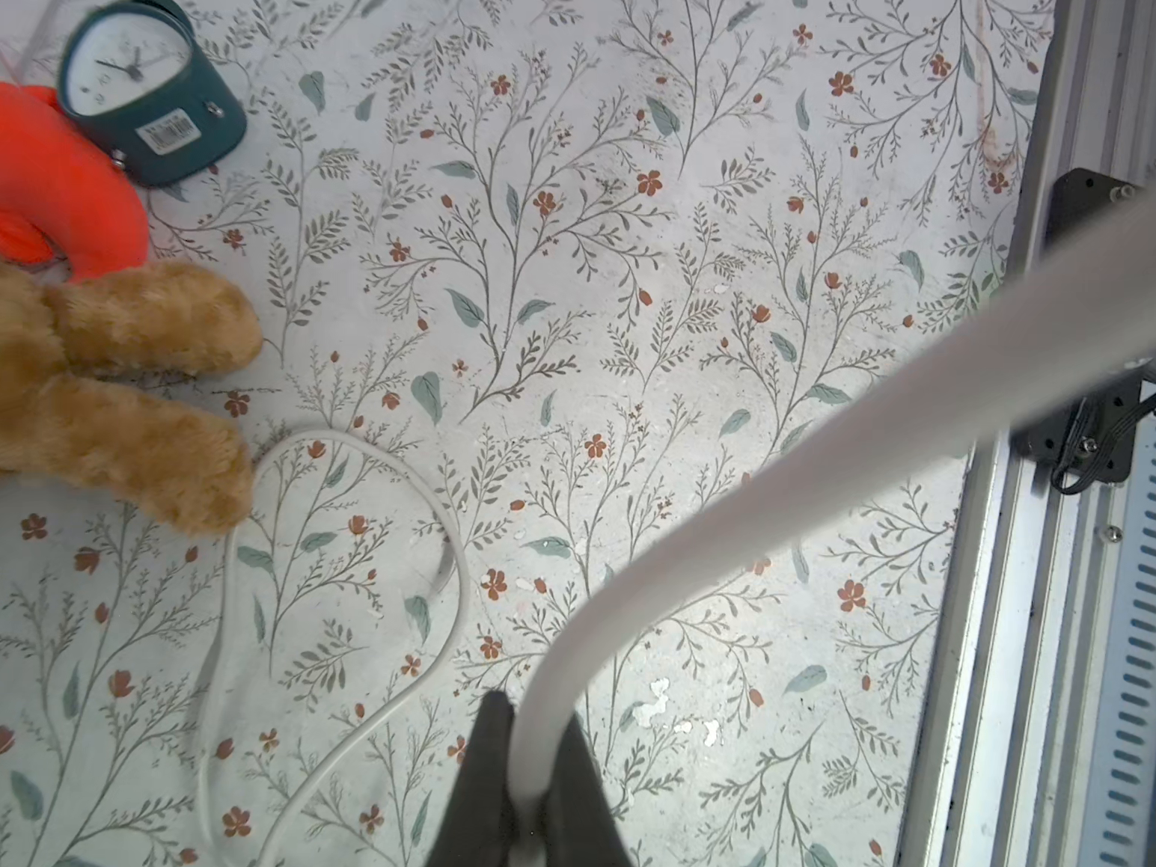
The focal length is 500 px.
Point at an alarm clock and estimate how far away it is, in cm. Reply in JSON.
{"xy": [147, 100], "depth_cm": 29.2}
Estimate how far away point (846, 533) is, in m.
0.327
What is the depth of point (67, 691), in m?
0.306
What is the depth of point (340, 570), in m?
0.317
